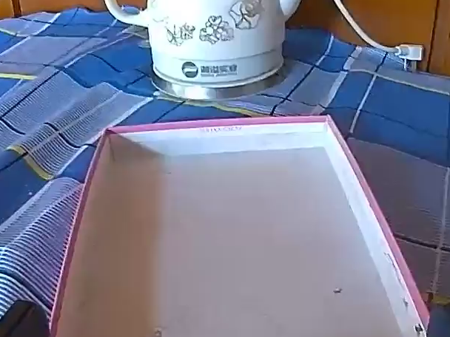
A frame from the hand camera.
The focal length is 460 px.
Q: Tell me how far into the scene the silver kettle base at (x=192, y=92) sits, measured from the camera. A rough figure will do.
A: 47 cm
